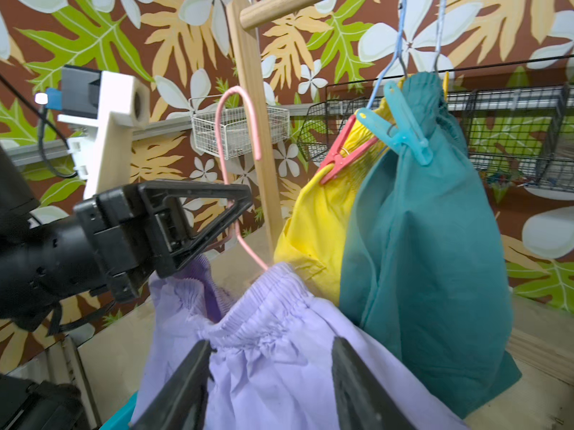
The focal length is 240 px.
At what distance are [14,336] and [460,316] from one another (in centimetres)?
79.1

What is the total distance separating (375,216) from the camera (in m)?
0.184

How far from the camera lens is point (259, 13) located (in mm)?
376

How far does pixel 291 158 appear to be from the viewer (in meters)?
0.879

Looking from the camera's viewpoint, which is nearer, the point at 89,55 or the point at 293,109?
the point at 89,55

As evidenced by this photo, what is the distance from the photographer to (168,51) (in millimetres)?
598

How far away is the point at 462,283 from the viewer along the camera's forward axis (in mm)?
180

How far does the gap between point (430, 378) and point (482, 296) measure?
151 mm

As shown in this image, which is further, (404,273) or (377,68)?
(377,68)

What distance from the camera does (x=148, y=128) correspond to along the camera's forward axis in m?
0.570

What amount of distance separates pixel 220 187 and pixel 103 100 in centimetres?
9.1

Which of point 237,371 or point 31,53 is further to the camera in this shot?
point 31,53

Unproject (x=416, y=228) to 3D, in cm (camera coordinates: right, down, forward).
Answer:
(8.0, 0.8, 15.7)

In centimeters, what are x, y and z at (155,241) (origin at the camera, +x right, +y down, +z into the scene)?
(-9.4, 1.7, 16.5)

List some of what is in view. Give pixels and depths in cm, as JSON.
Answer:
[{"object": "light blue clothespin", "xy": [405, 130], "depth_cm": 16.1}]

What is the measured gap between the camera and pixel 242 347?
16.7 cm

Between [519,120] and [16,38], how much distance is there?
924mm

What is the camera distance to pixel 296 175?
35.17 inches
